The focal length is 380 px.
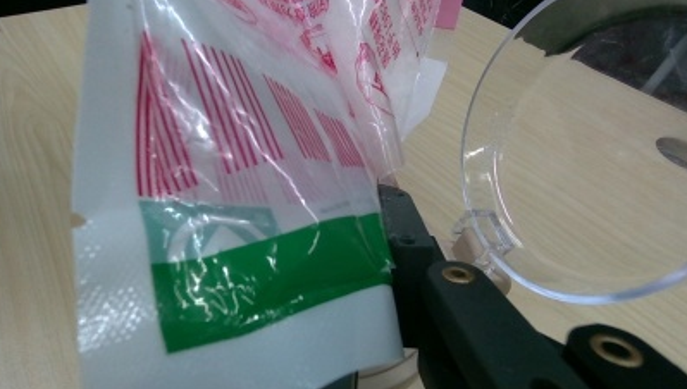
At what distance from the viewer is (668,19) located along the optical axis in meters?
0.09

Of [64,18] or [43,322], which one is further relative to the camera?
[64,18]

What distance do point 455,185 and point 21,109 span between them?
0.35 m

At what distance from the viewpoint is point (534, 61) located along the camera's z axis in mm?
118

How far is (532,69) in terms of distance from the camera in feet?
0.39

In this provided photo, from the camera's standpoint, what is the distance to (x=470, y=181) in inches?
5.23

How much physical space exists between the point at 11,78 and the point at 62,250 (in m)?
0.21

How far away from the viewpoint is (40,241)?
0.22 meters

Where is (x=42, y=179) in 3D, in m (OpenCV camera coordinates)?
(-0.207, -0.010, 0.253)

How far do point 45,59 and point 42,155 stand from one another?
141mm

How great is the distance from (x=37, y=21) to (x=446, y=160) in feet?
1.46

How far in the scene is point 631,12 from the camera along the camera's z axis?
0.10 meters

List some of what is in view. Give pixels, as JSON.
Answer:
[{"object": "lid", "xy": [577, 159]}]

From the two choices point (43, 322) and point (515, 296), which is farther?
point (515, 296)

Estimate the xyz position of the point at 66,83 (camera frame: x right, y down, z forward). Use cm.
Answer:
(-24.5, -9.9, 32.5)

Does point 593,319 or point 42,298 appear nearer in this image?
point 42,298

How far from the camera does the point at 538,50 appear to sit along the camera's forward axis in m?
0.12

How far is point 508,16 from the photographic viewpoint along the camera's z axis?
1.79 metres
